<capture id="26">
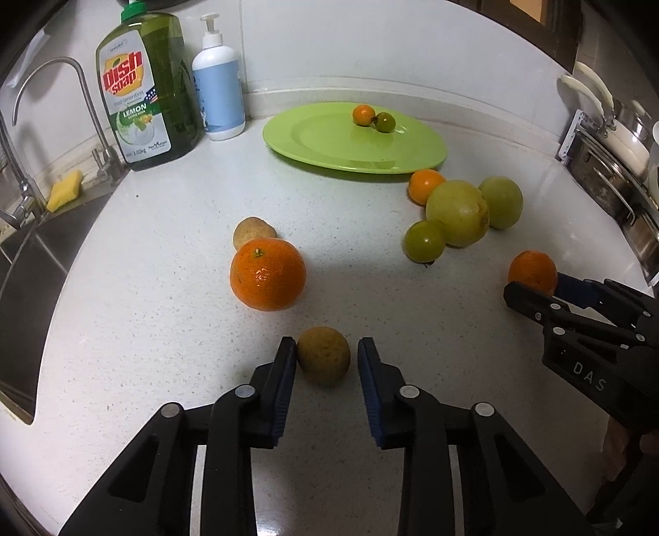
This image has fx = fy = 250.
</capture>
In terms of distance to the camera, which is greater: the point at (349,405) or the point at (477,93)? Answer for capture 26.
The point at (477,93).
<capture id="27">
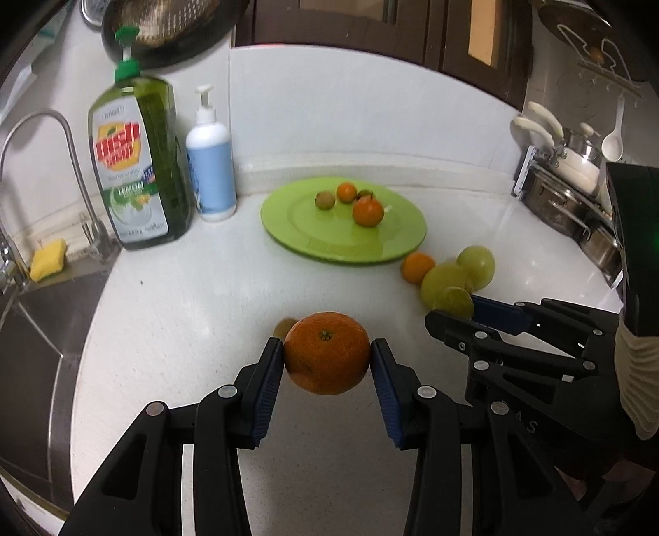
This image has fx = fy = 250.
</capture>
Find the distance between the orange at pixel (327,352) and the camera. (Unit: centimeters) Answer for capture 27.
10.4 centimeters.
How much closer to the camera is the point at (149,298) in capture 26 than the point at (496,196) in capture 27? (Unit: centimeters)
37.6 centimeters.
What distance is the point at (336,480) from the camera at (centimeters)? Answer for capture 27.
12.3 centimeters.
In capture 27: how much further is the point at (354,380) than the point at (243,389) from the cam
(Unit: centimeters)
2.7 centimeters.
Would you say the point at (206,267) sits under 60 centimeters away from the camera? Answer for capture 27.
Yes.
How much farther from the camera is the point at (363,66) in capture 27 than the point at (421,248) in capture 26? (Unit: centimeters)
14.1 centimeters.
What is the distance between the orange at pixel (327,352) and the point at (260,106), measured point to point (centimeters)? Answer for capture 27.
37.0 centimeters.
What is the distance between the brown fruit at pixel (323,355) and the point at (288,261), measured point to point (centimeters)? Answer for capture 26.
5.1 centimeters.
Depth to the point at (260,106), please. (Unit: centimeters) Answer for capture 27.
30.8 centimeters.
